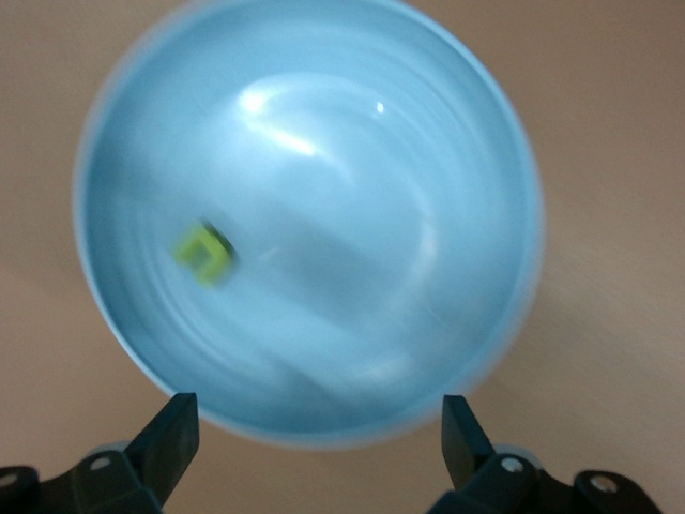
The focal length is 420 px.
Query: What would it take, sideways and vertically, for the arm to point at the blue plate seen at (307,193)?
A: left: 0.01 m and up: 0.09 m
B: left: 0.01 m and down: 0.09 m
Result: A
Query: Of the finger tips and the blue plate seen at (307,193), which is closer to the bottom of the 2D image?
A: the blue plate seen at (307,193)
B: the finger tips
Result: B
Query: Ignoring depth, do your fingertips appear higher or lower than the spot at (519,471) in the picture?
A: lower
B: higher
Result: B
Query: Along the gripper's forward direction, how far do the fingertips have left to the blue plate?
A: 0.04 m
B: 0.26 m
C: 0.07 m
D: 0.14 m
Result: A
